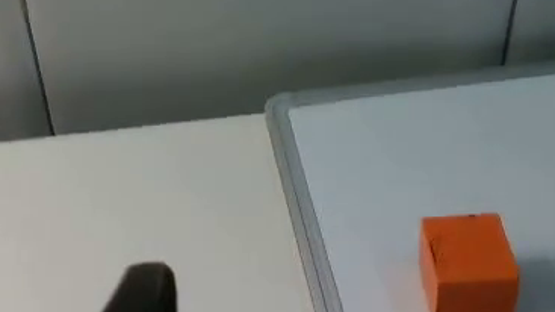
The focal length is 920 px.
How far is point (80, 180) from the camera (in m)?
0.728
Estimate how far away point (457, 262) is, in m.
0.569
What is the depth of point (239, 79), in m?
0.814
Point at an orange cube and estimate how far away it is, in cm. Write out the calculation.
Position in the image: (468, 267)
Edge pixels: (422, 274), (517, 269)
Apparent span = sqrt((517 - 422)^2 + (274 - 269)^2) = 95 px
Real span ≈ 5.9 cm
Distance = focal length * real span / apparent span = 920 * 5.9 / 95 = 57.1 cm
